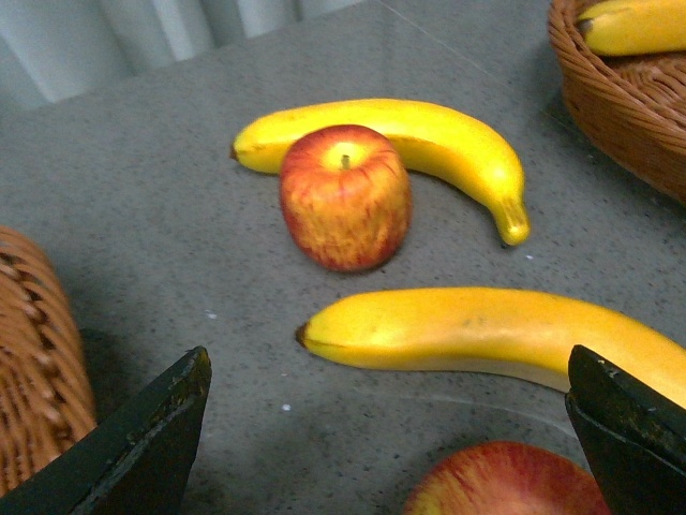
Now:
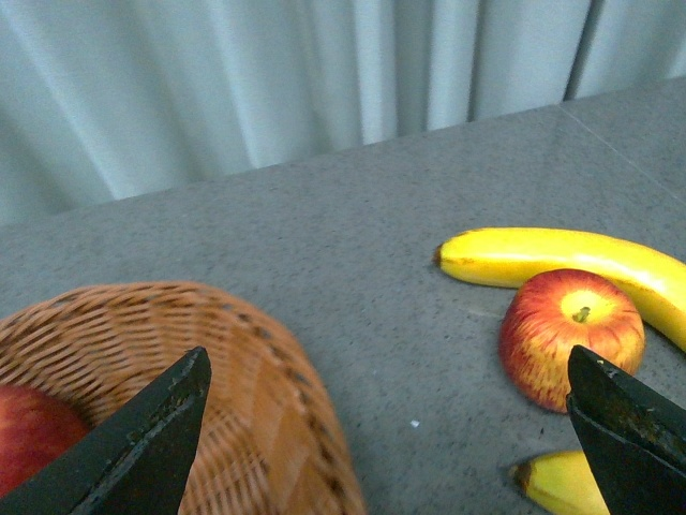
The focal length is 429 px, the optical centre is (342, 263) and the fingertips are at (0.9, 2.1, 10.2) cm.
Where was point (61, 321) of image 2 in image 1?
out of view
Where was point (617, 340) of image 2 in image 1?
[368, 178]
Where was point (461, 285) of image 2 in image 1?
[267, 178]
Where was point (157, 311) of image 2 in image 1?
out of view
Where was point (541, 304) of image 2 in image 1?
[299, 160]
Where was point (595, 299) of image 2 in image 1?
[354, 147]
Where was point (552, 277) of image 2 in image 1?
[315, 135]
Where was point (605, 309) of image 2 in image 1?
[363, 154]
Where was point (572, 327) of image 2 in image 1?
[327, 175]
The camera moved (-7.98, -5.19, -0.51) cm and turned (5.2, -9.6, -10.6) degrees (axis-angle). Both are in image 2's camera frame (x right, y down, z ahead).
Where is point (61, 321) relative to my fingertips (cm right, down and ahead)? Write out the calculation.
Match in image 1: out of view, so can't triangulate
Depth by eye ≈ 24.1 cm
Right of the camera ≈ -16.0 cm
Down from the camera ≈ 3.3 cm
Offset = (right, down, depth) - fingertips = (-16.0, 3.3, 24.1) - (0.9, 2.1, 10.2) = (-16.9, 1.2, 13.9) cm
Between the fingers? no
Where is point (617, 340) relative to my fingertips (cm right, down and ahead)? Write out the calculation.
Match in image 1: (368, 178)
Lens distortion: small
With the camera's turn undone = (368, 178) rotated by (-5.2, 9.6, 10.6) degrees = (452, 229)
Shift in x = 452 - 617 = -165 px
Pixels from centre = 452 - 342 = 110 px
Depth = (focal length × move right - pixels from centre × move ahead) / shift = (429 × (-7.98) - 110 × (-0.51)) / (-165) = (-3423.42 - (-56.1)) / (-165) = -3367.32 / (-165) = 20.4 cm
Right of the camera = (x - centre x) × depth / focal length = (617 - 342) × 20.4 / 429 = 13.1 cm
Down from the camera = (y - centre y) × depth / focal length = (340 - 263) × 20.4 / 429 = 3.7 cm
Offset = (right, down, depth) - fingertips = (13.1, 3.7, 20.4) - (0.9, 2.1, 10.2) = (12.2, 1.6, 10.2) cm
Between the fingers? no
